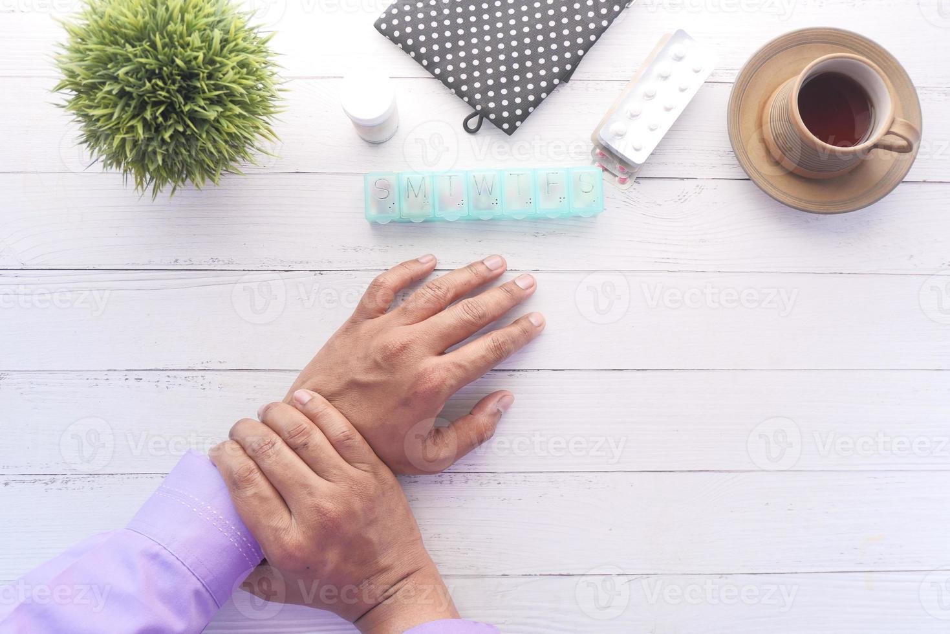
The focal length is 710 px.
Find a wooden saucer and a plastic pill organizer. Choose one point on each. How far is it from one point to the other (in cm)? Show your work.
Wooden saucer: pixel (787, 68), depth ~ 50.5 cm
Plastic pill organizer: pixel (484, 194), depth ~ 51.4 cm
Offset across the image ~ 23.4 cm
Depth offset = 51.4 - 50.5 = 0.9 cm
Straight-line distance = sqrt(offset across the image**2 + depth offset**2) = sqrt(23.4**2 + 0.9**2) = 23.4 cm
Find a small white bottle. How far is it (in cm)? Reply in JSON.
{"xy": [370, 105], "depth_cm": 47.5}
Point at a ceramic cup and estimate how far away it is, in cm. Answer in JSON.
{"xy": [820, 152], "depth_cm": 46.5}
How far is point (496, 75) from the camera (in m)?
0.519
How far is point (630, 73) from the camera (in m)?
0.531
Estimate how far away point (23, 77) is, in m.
0.519
